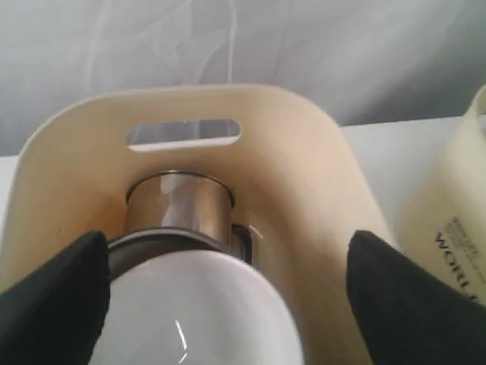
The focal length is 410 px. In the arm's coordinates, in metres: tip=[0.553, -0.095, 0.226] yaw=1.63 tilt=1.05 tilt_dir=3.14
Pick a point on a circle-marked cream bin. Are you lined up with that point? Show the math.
Circle-marked cream bin: at (444, 219)
Going straight down, the gripper lands at: (203, 348)
Offset right in the picture ~ 0.168 m
Offset up in the picture ~ 0.095 m
Picture right, in the arm's axes = (cos(yaw), sin(yaw)) = (cos(1.63), sin(1.63)) = (-0.059, 0.998)
Picture up, in the arm's axes = (-sin(yaw), cos(yaw)) = (-0.998, -0.059)
Move = offset right * picture right + offset up * picture up = 0.168 * (-0.059, 0.998) + 0.095 * (-0.998, -0.059) = (-0.105, 0.162) m
Goal = tip + move = (0.553, -0.095) + (-0.105, 0.162) = (0.448, 0.067) m
Distance to move = sqrt((-0.105)**2 + 0.162**2) = 0.193 m
Lined up (within 0.02 m)? 0.193 >= 0.02, so no
